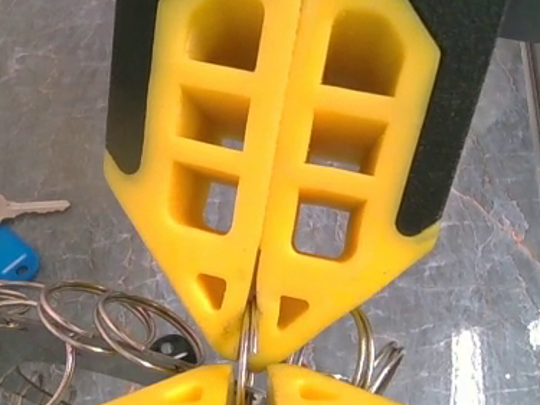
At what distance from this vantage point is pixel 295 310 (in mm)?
90

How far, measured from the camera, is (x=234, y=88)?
80 millimetres

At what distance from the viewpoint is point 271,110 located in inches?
3.16

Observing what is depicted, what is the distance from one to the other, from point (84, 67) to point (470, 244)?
10.08 inches

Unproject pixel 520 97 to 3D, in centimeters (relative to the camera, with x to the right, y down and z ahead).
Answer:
(16.5, -6.9, 37.7)

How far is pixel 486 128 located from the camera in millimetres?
358

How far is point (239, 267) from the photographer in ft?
0.29

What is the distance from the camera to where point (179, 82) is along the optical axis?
0.268 feet

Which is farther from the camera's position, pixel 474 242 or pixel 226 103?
pixel 474 242

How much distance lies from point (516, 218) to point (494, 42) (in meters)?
0.27

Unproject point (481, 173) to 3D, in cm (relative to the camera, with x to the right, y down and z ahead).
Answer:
(12.4, -1.7, 33.7)

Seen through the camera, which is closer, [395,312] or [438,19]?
[438,19]

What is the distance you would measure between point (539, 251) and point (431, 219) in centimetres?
25.9

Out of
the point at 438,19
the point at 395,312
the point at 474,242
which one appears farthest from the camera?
the point at 474,242

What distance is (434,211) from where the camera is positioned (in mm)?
82

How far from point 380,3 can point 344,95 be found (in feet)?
0.04

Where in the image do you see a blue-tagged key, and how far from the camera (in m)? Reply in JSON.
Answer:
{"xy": [3, 251], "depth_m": 0.273}

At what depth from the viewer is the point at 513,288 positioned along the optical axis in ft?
0.97
